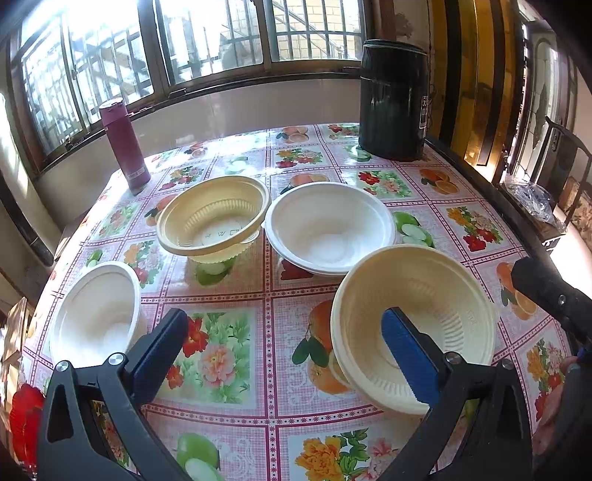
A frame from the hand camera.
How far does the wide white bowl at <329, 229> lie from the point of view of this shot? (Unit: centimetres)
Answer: The camera is 27.5 centimetres from the wide white bowl at <329, 229>.
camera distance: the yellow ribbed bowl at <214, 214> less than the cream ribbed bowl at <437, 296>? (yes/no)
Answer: No
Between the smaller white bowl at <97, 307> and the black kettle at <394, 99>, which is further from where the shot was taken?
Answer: It's the black kettle.
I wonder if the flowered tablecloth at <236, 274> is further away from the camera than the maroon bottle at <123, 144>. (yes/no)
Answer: No
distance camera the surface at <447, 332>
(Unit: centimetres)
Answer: 17.2 centimetres, roughly.
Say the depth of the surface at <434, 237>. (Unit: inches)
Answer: Estimated at 10.4 inches.
